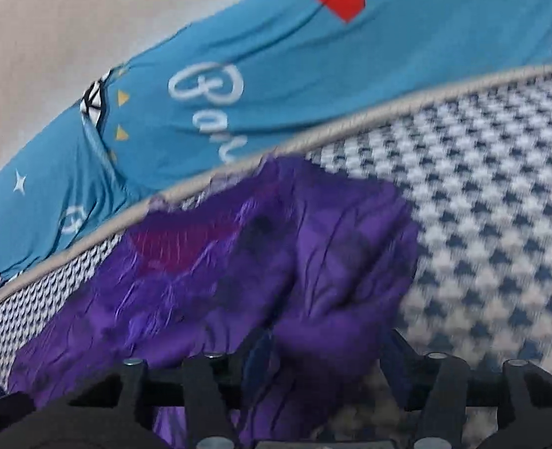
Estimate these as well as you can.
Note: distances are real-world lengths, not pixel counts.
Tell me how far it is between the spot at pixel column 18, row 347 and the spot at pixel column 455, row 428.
0.578 meters
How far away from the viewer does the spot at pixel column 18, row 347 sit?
0.429 meters
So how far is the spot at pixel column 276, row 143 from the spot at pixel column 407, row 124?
0.143 meters
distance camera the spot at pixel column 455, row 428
0.056 meters
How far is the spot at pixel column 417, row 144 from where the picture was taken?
0.307 meters
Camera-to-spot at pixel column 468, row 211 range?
0.235 meters
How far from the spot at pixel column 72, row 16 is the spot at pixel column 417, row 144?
0.493 meters
